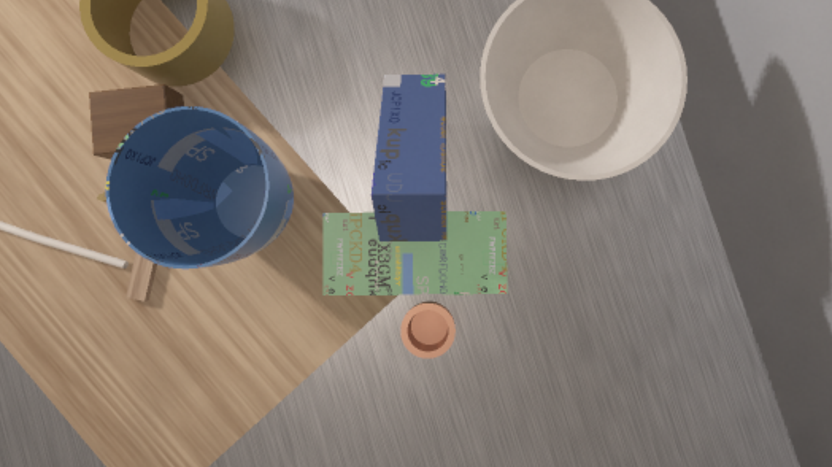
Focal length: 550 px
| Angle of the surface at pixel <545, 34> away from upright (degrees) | 30° |
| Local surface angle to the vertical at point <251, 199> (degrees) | 90° |
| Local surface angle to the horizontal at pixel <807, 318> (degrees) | 90° |
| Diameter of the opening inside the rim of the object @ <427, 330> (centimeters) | 3 cm |
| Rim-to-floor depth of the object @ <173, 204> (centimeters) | 11 cm |
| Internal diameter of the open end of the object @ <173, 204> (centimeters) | 9 cm |
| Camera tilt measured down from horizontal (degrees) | 86° |
